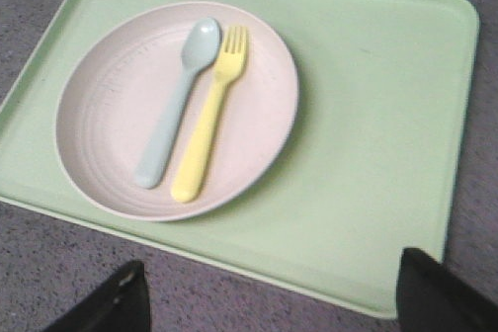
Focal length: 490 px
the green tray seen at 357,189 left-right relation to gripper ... right
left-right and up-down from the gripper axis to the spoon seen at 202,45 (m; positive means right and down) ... [-0.064, -0.012]
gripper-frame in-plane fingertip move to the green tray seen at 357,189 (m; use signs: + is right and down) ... [0.060, 0.074]
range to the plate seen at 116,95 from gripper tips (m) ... 0.356
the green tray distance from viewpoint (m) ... 0.352
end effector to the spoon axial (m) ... 0.338
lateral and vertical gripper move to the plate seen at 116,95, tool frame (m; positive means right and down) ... [-0.140, 0.029]
